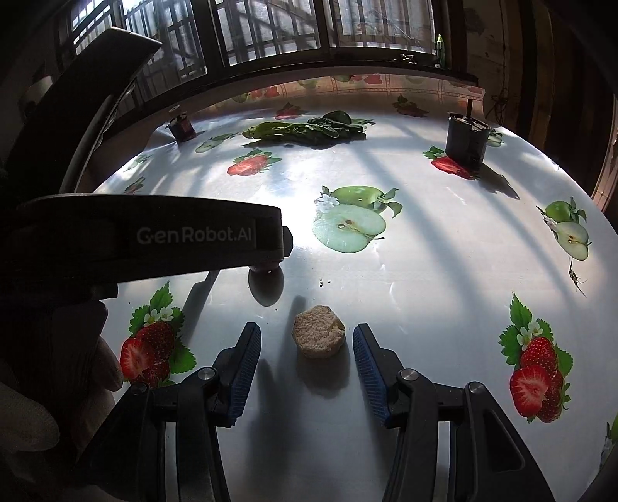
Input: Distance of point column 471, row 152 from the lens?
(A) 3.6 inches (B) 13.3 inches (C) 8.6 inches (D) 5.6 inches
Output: C
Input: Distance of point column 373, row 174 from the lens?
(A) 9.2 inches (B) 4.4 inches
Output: A
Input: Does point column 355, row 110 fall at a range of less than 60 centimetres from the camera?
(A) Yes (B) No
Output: A
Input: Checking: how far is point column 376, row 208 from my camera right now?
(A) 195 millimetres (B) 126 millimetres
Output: A
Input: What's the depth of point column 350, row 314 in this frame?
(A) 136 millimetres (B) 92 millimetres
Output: A
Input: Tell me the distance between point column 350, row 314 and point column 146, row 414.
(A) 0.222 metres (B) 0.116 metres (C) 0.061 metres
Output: B
